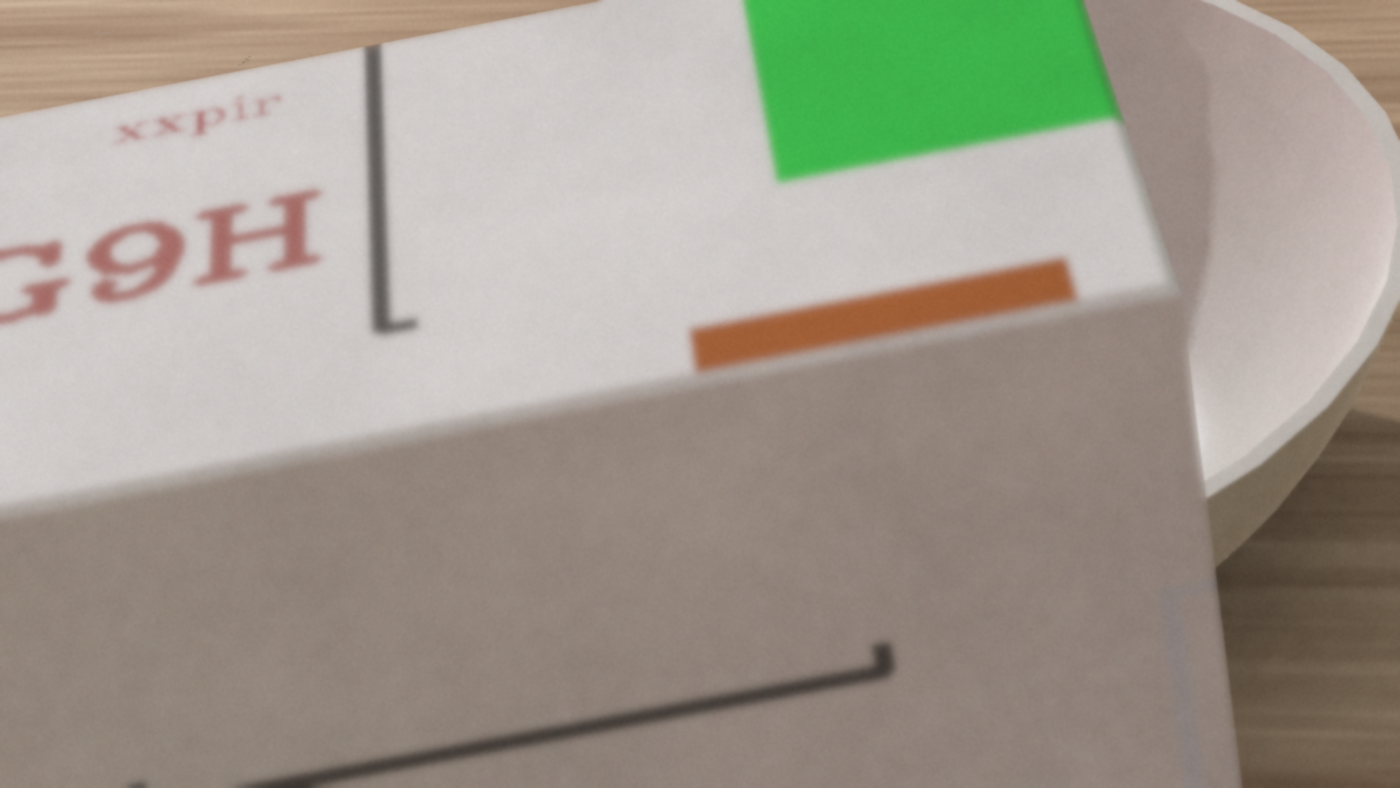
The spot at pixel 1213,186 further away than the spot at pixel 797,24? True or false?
true
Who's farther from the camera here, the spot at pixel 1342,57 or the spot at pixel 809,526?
the spot at pixel 1342,57
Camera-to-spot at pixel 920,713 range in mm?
326 mm
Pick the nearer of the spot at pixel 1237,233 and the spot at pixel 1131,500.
the spot at pixel 1131,500
